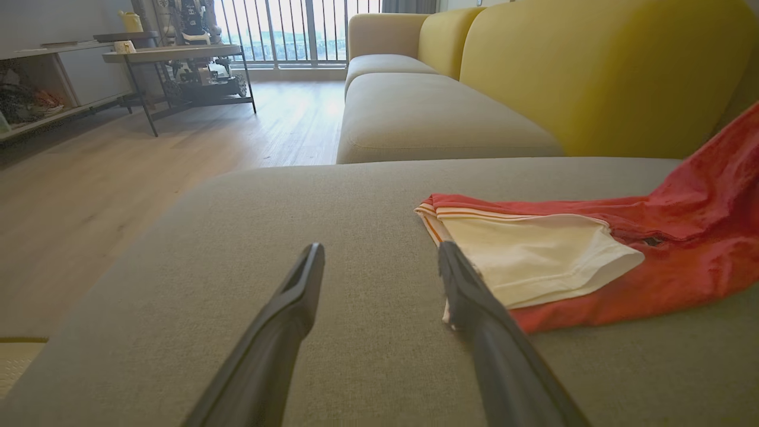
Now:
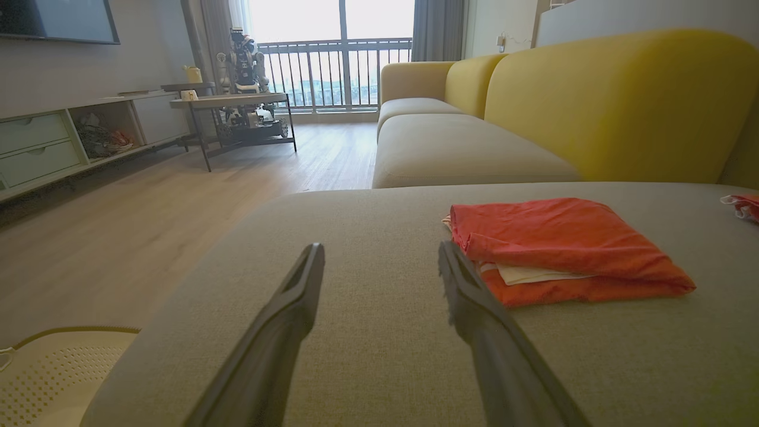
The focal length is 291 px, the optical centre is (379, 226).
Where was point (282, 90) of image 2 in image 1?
[238, 42]
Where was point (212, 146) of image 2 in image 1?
[159, 106]
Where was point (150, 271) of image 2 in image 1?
[87, 256]
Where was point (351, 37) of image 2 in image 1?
out of view
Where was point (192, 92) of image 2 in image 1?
[128, 44]
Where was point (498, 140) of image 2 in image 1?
[475, 105]
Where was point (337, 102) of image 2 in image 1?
[301, 56]
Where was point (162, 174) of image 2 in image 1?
[100, 140]
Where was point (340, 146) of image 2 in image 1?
[305, 107]
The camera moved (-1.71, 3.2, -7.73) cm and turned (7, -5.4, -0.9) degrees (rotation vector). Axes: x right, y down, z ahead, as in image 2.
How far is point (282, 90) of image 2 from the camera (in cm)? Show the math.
In image 1: (238, 42)
Lens distortion: small
Without the rotation = (238, 42) rotated by (-7, 5.4, 0.9) degrees = (281, 92)
Disparity in y = 92 - 90 = 2 px, too small to triangulate
Depth by eye ≈ 386.5 cm
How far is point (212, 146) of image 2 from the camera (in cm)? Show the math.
In image 1: (159, 106)
Lens distortion: small
Without the rotation = (159, 106) rotated by (-7, 5.4, 0.9) degrees = (208, 149)
Disparity in x = 208 - 212 = -4 px, too small to triangulate
Depth by eye ≈ 260.9 cm
